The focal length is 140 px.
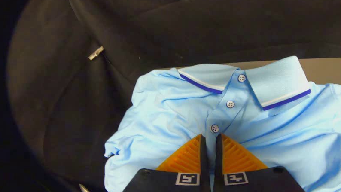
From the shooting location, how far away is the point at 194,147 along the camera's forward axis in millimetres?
122

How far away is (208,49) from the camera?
67.3cm

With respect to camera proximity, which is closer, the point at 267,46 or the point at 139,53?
the point at 267,46

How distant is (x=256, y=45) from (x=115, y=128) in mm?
1005

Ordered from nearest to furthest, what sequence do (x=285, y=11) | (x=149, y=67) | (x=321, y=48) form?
(x=285, y=11) → (x=321, y=48) → (x=149, y=67)

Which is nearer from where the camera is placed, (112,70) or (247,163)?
(247,163)

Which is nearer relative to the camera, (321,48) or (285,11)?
(285,11)

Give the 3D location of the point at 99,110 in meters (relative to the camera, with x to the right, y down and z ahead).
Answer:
(-0.437, 0.108, 0.770)

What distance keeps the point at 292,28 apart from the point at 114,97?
1072 millimetres

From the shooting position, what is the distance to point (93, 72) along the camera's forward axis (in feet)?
2.339

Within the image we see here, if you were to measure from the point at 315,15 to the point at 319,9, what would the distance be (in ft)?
0.166

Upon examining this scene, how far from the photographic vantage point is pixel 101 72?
0.753m

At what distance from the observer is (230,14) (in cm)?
46.1

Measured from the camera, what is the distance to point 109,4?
0.523 m

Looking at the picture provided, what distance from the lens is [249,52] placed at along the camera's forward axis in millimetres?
610

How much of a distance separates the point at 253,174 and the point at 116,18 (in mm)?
818

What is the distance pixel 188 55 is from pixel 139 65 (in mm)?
323

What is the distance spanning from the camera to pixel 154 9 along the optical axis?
0.526 m

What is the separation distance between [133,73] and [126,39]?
0.251 m

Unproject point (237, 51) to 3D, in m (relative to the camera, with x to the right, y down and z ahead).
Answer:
(0.340, -0.262, 0.632)

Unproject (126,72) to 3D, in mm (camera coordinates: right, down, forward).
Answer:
(-283, -161, 854)

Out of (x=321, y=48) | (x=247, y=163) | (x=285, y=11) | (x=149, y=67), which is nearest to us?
(x=247, y=163)

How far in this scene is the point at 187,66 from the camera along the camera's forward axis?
2.712ft
